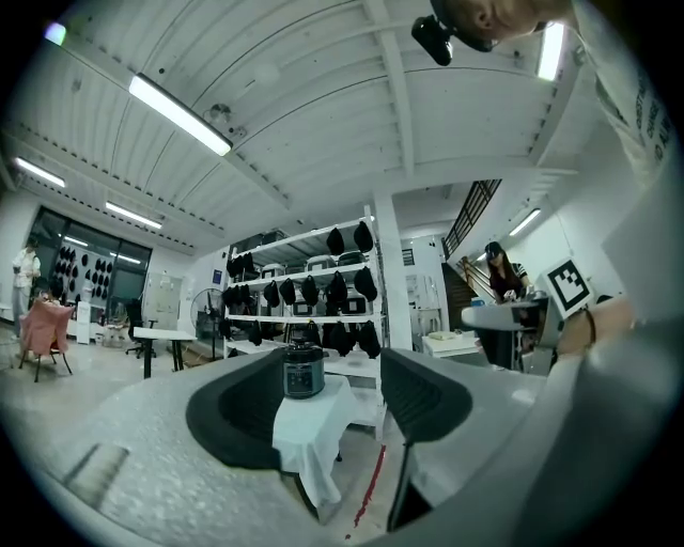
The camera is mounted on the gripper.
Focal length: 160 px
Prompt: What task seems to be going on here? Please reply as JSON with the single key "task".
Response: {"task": "moving a gripper toward a cooker on a cloth-covered table"}

Prompt: Based on this photo, what's the distance between the cooker @ x=304, y=370 and pixel x=273, y=161? Round it.
Response: 228 cm

Prompt: 130 cm: is the cooker @ x=304, y=370 farther than that from the camera? Reply YES or NO.
Response: NO

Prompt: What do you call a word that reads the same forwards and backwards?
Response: A palindrome

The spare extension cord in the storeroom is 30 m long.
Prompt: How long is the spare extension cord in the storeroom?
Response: 30 m

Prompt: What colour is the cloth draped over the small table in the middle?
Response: White

Prompt: What's the range from the camera to pixel x=462, y=239? Round it.
Response: 441 cm

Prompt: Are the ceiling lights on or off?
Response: On

